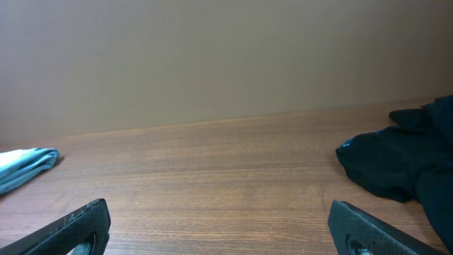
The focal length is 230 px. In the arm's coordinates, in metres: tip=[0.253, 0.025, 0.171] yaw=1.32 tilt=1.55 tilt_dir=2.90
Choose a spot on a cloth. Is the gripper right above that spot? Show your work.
Cloth: at (395, 159)
Where the gripper would land: below the image
Error right in the image ~ 0.238 m
Error up in the image ~ 0.227 m
Image right, in the arm's axes = (cos(yaw), sin(yaw)) = (cos(1.32), sin(1.32)) = (0.248, 0.969)
Image up, in the arm's axes = (-sin(yaw), cos(yaw)) = (-0.969, 0.248)
Move = error right * image right + error up * image up = 0.238 * (0.248, 0.969) + 0.227 * (-0.969, 0.248) = (-0.161, 0.287) m
New position = tip + move = (0.253, 0.025) + (-0.161, 0.287) = (0.092, 0.312) m
Distance to move = sqrt((-0.161)**2 + 0.287**2) = 0.329 m
Lined up (within 0.02 m)? 0.329 >= 0.02, so no
